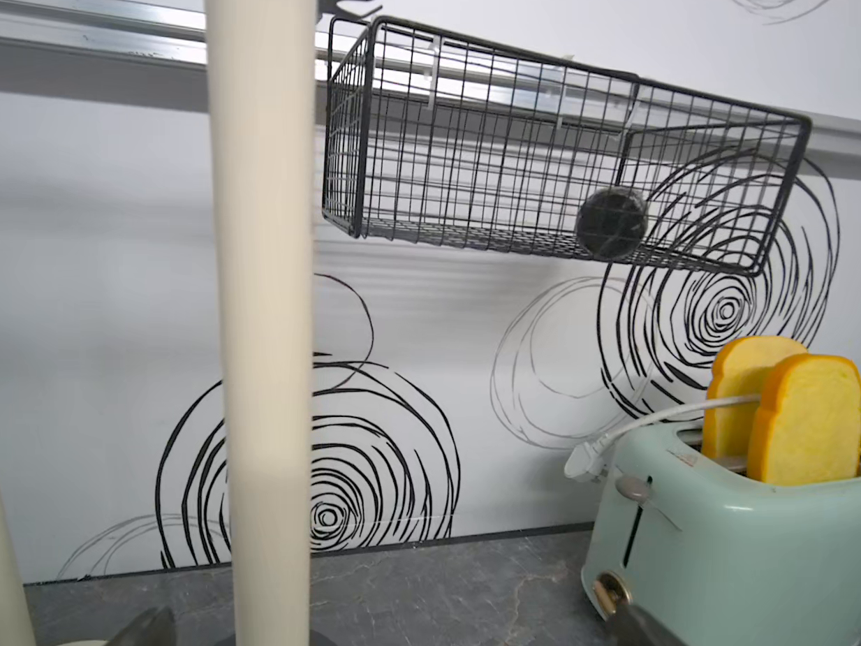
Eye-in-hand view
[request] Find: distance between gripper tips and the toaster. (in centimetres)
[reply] 35.3 centimetres, roughly.
